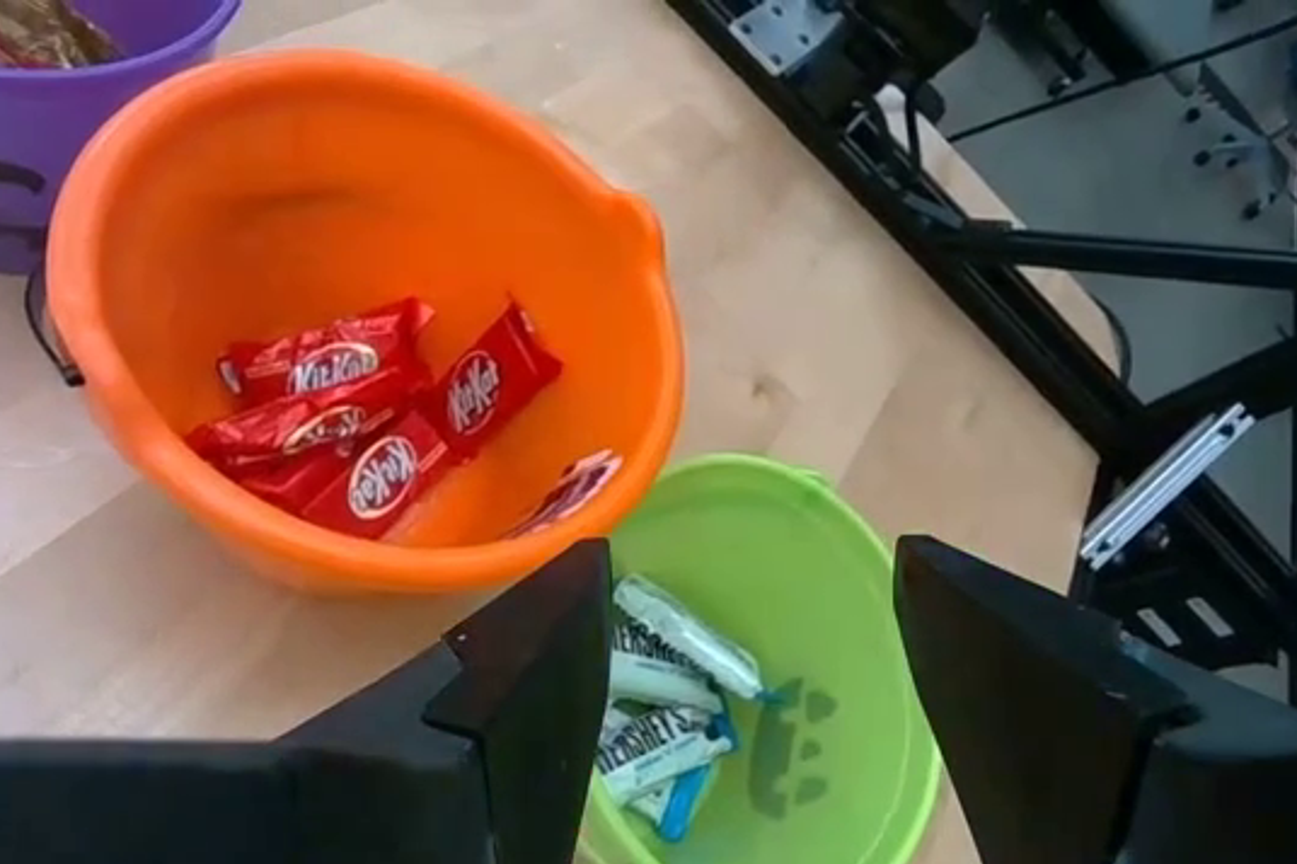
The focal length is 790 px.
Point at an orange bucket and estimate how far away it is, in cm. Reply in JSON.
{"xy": [313, 185], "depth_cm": 26.6}
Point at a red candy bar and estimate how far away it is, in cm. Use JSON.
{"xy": [502, 373], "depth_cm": 31.1}
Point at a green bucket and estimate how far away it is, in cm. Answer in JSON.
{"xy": [744, 533], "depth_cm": 31.6}
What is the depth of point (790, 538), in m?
0.311
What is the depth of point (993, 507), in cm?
53.6
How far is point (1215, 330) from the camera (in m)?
2.918
